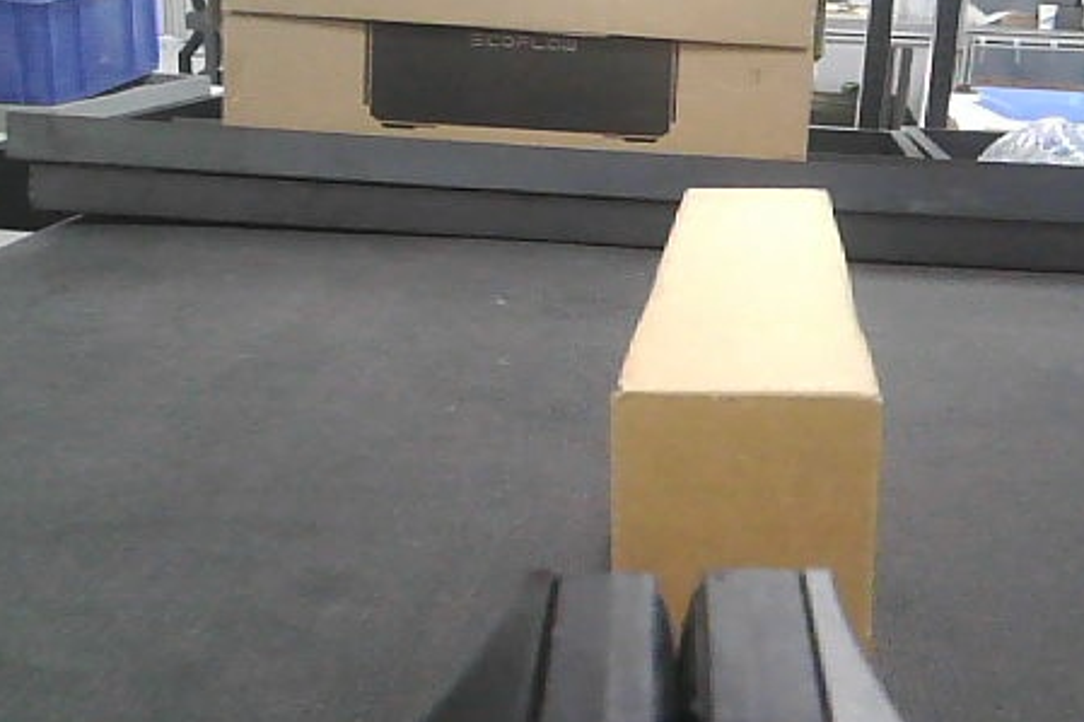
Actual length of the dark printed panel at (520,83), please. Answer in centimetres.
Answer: Approximately 23.5 centimetres.
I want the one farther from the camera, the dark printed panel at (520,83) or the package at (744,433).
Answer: The dark printed panel.
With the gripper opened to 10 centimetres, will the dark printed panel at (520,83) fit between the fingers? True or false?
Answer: True.
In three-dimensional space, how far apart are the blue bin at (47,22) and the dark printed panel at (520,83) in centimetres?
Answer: Approximately 86.2 centimetres.
